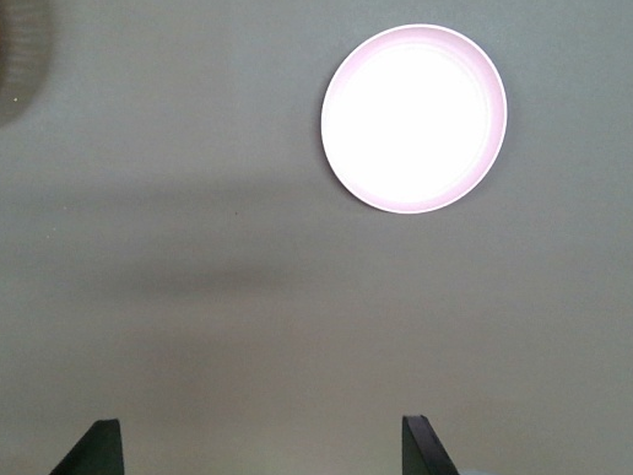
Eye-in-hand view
<question>So how far away from us is pixel [129, 113] in this picture? Report lengths in mm.</question>
<answer>540</answer>
<question>Nearer to camera: pixel [553, 446], or pixel [503, 142]?</question>
<answer>pixel [503, 142]</answer>
<question>From the camera, how far is pixel [378, 473]? Report lengths in mm.</question>
<answer>650</answer>
<question>Tell me the distance from the viewpoint to pixel [406, 241]. Report lengths in mm.</question>
<answer>570</answer>
<question>quick q: pixel [281, 351] under 1100mm from the cam? Reply YES or NO.</question>
<answer>YES.</answer>
<question>Pixel [395, 401] is how far from the camera? Report lengths in mm.</question>
<answer>623</answer>
